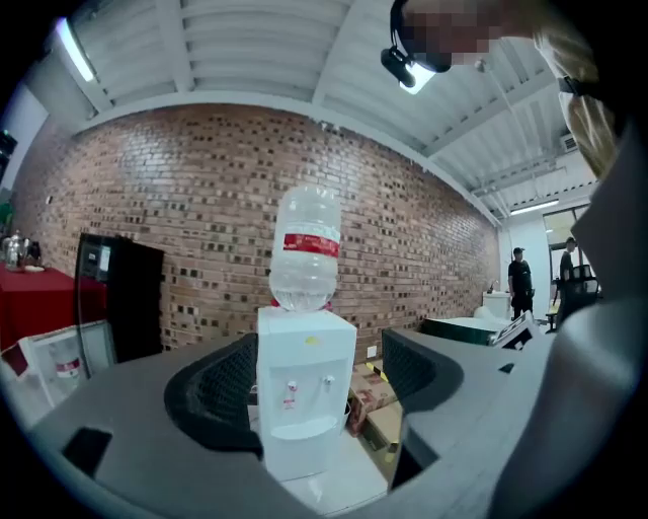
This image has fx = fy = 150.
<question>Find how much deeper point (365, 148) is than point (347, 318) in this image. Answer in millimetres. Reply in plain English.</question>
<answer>I'd say 220 mm.</answer>
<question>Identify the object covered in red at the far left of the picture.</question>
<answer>a table with a red cloth</answer>
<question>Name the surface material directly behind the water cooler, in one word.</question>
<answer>Brick</answer>
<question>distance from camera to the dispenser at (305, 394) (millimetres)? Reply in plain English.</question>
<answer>Depth: 378 mm.</answer>
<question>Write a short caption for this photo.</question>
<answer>Water cooler by a brick wall</answer>
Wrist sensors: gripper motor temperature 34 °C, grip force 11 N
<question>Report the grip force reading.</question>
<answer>11 N</answer>
